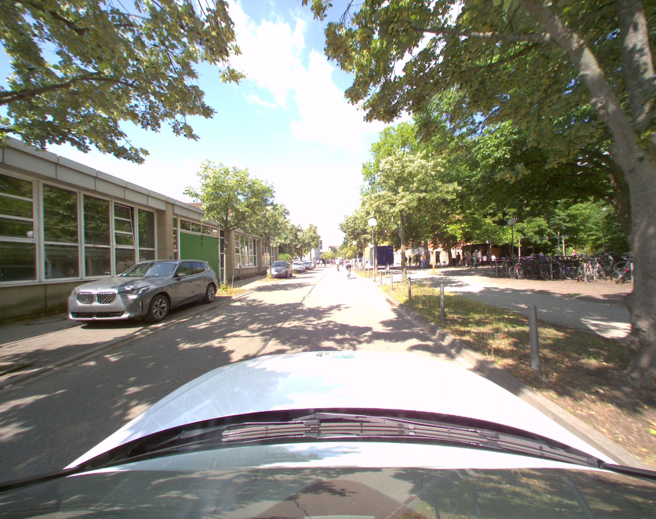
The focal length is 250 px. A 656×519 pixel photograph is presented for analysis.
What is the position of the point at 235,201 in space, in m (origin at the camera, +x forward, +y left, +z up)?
(11.20, 4.43, 2.54)

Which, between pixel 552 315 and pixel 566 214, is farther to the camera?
pixel 566 214

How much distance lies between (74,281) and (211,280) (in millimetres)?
4125

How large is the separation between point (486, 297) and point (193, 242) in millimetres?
15901

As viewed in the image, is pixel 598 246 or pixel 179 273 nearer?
pixel 179 273

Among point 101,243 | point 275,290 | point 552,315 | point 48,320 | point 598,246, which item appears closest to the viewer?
point 552,315

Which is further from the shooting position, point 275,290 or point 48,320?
point 275,290

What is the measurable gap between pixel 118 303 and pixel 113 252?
5.60 metres

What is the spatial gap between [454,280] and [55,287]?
1614cm

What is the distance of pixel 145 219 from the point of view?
1248 centimetres

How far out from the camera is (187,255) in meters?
14.7

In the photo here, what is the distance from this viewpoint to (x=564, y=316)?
5.30 metres

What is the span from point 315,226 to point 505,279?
1708 inches

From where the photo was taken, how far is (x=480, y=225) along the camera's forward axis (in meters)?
29.6

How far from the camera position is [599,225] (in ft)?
89.0

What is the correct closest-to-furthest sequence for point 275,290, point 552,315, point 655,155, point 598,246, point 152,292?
point 655,155
point 552,315
point 152,292
point 275,290
point 598,246

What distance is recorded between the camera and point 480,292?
29.3ft

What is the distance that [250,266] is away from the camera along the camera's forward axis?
25.1 m

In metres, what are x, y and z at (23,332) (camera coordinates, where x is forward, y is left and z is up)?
(5.88, 7.42, -1.75)

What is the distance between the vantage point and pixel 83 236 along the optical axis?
8.64 meters

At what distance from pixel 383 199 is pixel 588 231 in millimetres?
27369

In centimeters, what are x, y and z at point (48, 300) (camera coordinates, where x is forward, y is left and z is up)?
(745, 863, -129)

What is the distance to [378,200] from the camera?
10.6 m
